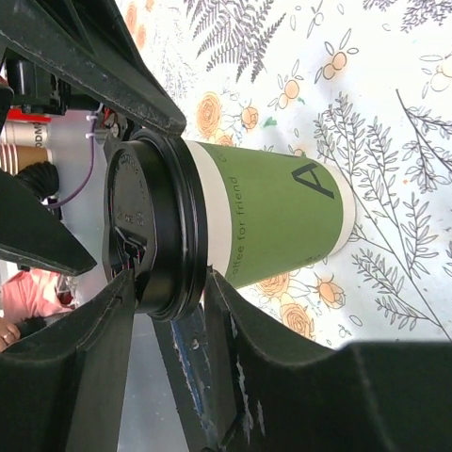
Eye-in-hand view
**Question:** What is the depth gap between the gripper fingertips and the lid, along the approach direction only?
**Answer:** 0.7 cm.

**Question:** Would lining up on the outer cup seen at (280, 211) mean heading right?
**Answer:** Yes.

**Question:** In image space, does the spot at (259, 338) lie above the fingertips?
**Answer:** No.

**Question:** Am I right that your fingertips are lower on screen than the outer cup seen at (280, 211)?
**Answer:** Yes.

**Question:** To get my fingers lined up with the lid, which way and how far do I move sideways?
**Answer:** Left 0.5 cm.

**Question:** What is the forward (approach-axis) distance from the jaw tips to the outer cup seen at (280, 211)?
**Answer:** 3.3 cm.

